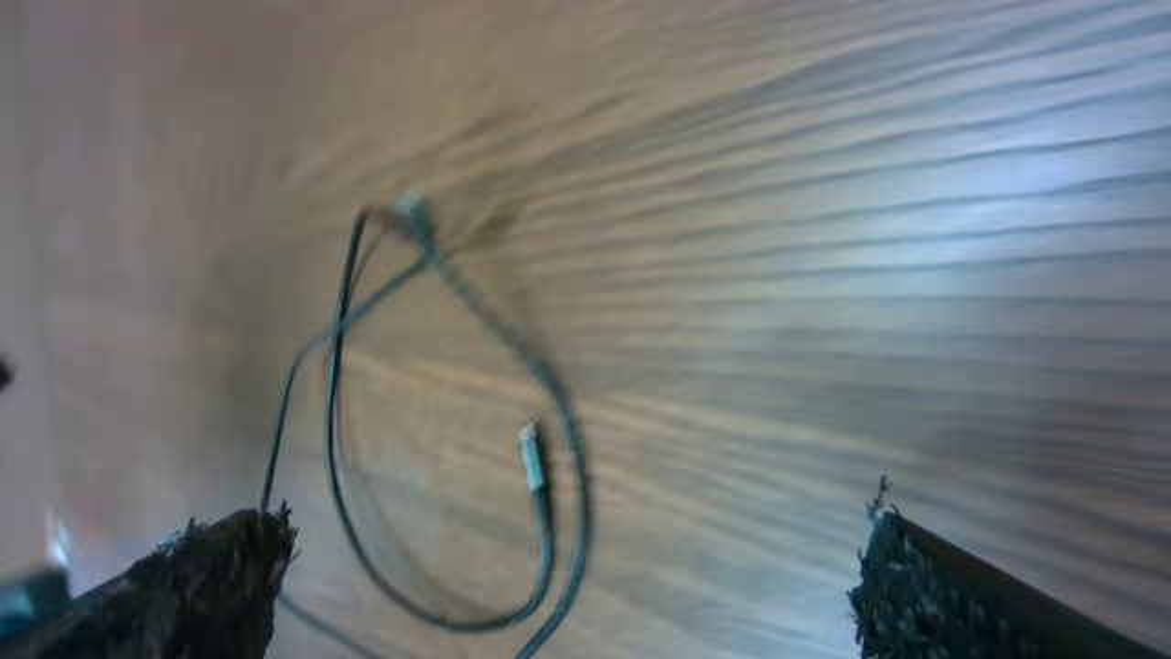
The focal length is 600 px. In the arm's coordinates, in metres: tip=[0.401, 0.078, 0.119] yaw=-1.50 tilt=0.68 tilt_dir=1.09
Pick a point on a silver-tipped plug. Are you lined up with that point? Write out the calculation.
Silver-tipped plug: at (531, 436)
Where the gripper would land if lowered straight down: (798, 402)
Gap right in the image: about -0.117 m
Gap up in the image: about -0.031 m
Image right, in the arm's axes = (cos(yaw), sin(yaw)) = (cos(-1.50), sin(-1.50)) = (0.071, -0.997)
Image up, in the arm's axes = (-sin(yaw), cos(yaw)) = (0.997, 0.071)
Move = gap right * image right + gap up * image up = -0.117 * (0.071, -0.997) + (-0.031) * (0.997, 0.071) = (-0.039, 0.114) m
New position = tip + move = (0.401, 0.078) + (-0.039, 0.114) = (0.362, 0.192) m
Length of the move = sqrt((-0.039)^2 + 0.114^2) = 0.120 m
Lined up (within 0.02 m)? 0.120 >= 0.02, so no
